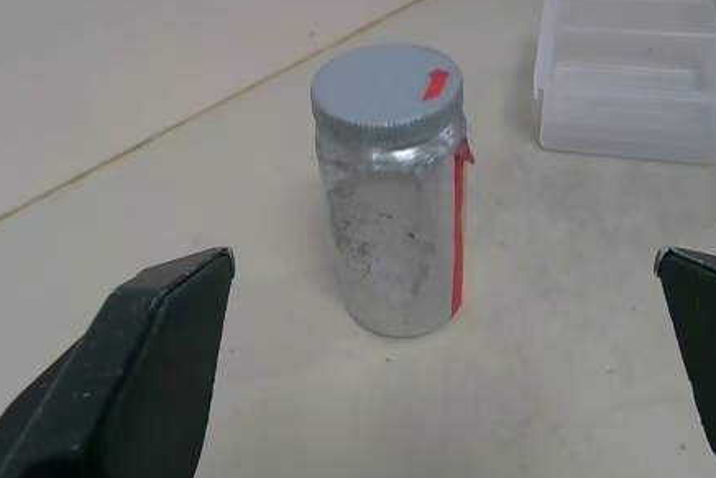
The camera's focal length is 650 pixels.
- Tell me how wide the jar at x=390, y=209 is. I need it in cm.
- Approx. 4.8 centimetres.
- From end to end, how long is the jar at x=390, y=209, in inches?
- Approx. 4.4 inches.
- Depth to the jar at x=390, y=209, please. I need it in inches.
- Approx. 8.4 inches.
